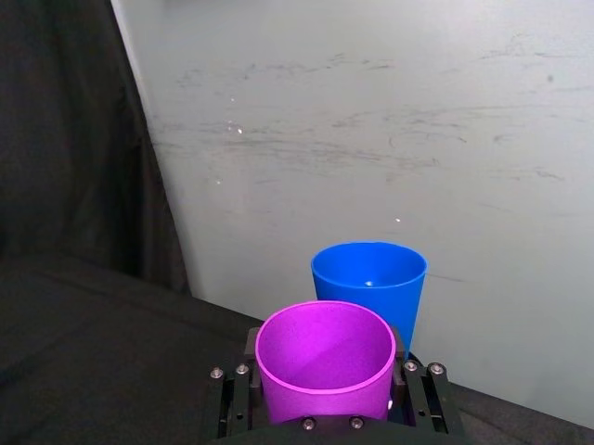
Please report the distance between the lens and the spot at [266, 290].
85.2 centimetres
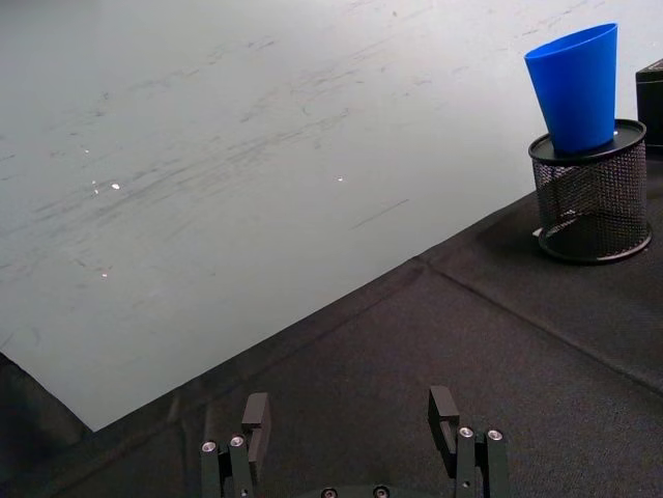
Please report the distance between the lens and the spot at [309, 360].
38.0 centimetres
